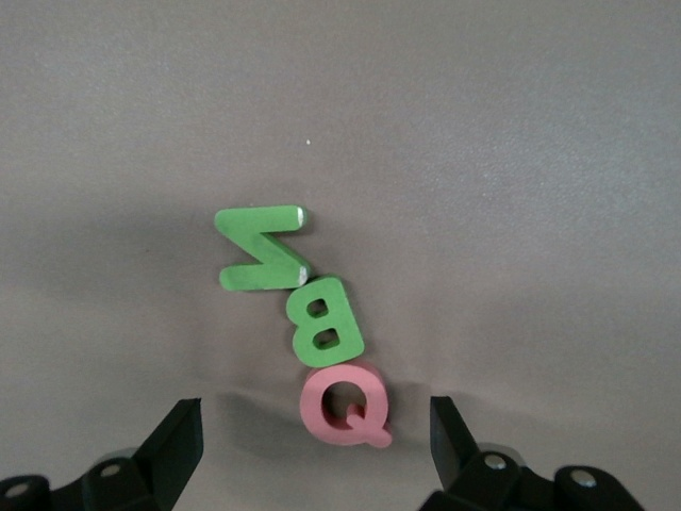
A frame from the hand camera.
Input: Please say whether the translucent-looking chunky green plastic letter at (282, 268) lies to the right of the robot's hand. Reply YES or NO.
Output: NO
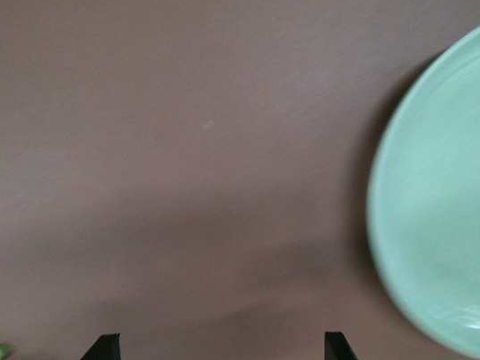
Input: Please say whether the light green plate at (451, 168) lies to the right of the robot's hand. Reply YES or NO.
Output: YES
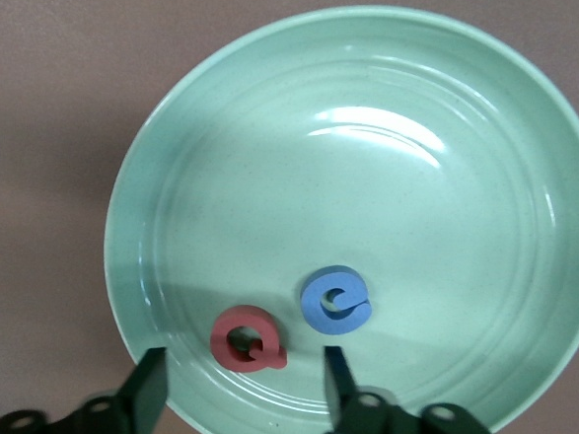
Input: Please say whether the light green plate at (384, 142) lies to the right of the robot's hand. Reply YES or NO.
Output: YES
